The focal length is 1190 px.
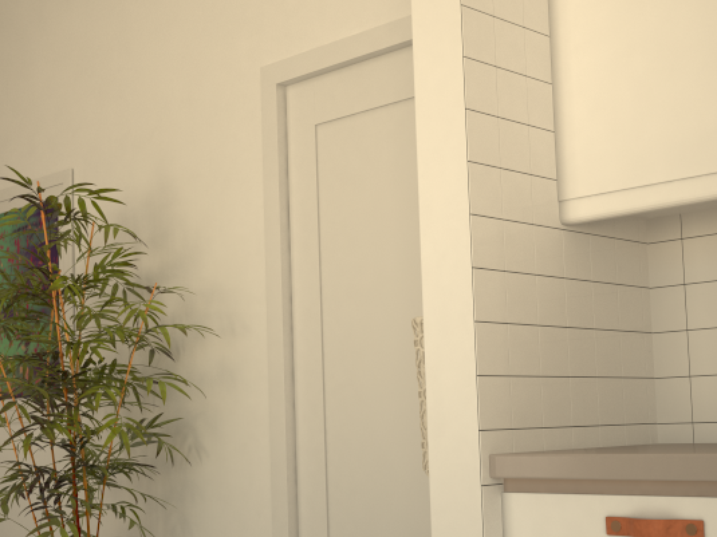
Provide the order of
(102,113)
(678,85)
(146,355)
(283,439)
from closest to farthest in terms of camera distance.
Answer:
1. (678,85)
2. (283,439)
3. (146,355)
4. (102,113)

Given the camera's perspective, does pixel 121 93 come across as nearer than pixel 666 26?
No

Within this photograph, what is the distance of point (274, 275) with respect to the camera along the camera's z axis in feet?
11.1

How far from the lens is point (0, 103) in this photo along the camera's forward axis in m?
4.51

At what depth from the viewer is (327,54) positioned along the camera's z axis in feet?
10.8

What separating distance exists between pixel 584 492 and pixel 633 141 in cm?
67

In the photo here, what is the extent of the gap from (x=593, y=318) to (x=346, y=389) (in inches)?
38.8

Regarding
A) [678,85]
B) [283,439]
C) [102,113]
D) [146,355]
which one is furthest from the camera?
[102,113]

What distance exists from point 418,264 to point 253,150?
0.71m

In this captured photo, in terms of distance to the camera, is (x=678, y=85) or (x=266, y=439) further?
(x=266, y=439)

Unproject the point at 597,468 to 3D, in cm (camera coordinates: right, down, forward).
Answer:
(39, 33, 194)

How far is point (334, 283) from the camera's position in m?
3.27

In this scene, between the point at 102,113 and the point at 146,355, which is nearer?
the point at 146,355

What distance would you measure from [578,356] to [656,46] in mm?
603

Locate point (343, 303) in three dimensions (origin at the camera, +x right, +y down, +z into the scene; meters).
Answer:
(-0.04, 0.10, 3.24)

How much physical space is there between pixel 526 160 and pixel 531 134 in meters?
0.06

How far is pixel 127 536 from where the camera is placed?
12.4 feet

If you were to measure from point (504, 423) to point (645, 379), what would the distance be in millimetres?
506

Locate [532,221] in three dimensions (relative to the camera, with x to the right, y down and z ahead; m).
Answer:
(0.33, -0.09, 2.27)

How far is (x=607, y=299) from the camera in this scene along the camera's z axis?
2437 millimetres

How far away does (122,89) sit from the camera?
3961 millimetres

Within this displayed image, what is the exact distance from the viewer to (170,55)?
379 centimetres

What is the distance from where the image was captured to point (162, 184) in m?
3.77
